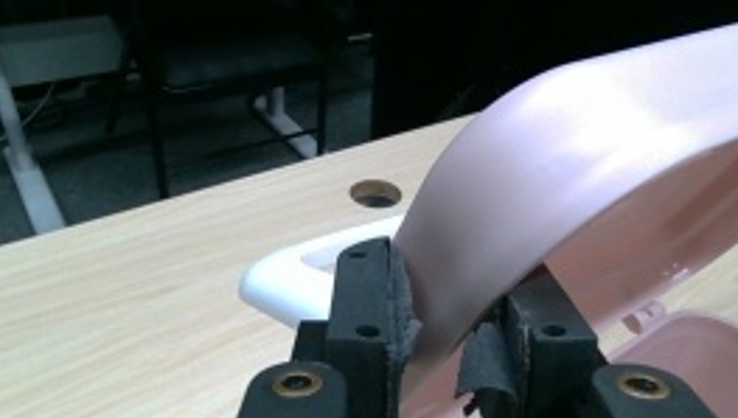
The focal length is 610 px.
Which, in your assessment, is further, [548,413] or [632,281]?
[632,281]

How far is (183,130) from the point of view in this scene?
1.977 meters

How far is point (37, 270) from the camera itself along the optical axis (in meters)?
0.462

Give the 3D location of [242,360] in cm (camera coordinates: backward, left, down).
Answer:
(-40.1, 8.4, 10.1)

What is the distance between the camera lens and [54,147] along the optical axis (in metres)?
1.821

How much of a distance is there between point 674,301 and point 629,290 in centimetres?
28.4

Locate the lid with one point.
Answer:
(688,136)

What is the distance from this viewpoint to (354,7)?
7.219ft

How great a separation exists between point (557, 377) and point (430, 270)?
0.030 m

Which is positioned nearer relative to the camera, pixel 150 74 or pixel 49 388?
pixel 49 388

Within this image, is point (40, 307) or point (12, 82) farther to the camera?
point (12, 82)

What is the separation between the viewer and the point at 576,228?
0.083 m

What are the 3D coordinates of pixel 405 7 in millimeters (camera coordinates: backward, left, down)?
(-1426, -85, -456)

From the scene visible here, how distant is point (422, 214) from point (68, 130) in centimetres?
204.6

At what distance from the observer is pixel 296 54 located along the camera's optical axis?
1426mm

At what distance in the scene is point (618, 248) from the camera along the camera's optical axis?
21.8 centimetres

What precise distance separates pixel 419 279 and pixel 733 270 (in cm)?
52.6

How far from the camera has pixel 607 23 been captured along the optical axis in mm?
1104
